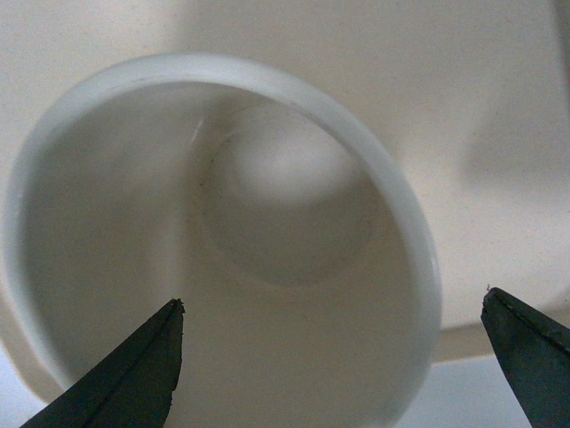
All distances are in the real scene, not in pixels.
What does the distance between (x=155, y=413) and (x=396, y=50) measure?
13.6 centimetres

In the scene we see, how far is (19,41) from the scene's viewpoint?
16.0 centimetres

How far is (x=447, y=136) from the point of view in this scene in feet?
0.452

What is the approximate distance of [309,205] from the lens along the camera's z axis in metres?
0.148

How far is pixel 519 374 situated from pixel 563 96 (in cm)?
9.9

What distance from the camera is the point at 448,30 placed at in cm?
12.9

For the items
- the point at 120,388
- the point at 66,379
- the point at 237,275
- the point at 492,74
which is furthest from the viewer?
the point at 237,275

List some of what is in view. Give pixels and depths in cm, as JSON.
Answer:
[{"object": "empty mug", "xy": [269, 214], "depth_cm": 15.2}]

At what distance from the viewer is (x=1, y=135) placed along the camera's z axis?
17.6 centimetres

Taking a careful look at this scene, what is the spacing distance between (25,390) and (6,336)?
0.033 meters

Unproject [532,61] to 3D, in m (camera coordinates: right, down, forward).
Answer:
(0.086, -0.053, 0.127)

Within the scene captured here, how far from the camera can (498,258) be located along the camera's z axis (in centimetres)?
14.6

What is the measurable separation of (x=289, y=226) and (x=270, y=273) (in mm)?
23

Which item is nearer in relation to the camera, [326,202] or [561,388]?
[561,388]

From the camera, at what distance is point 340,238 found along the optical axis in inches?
5.87

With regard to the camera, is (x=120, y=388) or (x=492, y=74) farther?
(x=492, y=74)

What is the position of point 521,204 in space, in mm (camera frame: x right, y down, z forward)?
(91, -4, 139)

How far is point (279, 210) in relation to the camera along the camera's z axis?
15.1 centimetres
